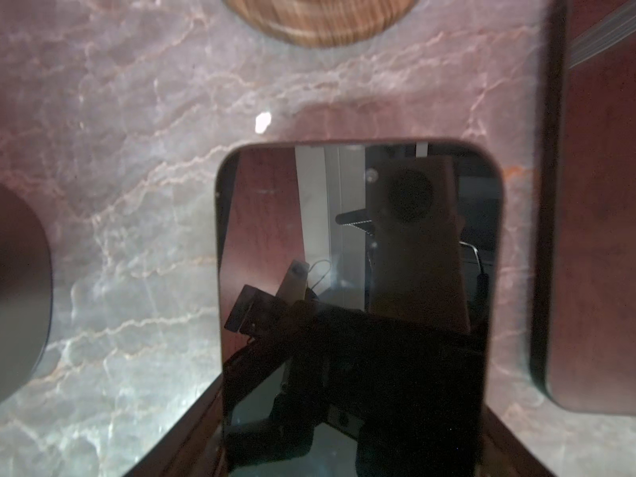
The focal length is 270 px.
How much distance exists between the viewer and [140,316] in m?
0.103

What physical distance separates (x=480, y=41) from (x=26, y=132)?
0.561ft

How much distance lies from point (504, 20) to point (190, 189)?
0.431 feet

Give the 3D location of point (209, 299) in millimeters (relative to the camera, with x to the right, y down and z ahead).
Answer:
(-39, 21, 102)

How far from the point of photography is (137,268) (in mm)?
103

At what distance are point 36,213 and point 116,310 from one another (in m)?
0.044

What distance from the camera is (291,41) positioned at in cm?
9.8

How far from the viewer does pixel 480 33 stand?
0.096 metres

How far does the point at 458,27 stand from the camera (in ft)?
0.315

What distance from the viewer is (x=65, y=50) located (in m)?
0.102

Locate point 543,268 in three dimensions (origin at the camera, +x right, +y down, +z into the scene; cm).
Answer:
(8.2, 1.0, 9.3)

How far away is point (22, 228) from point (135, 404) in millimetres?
73

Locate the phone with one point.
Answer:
(359, 231)

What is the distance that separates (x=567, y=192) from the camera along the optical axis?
3.48 inches

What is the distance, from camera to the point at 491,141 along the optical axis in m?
0.096
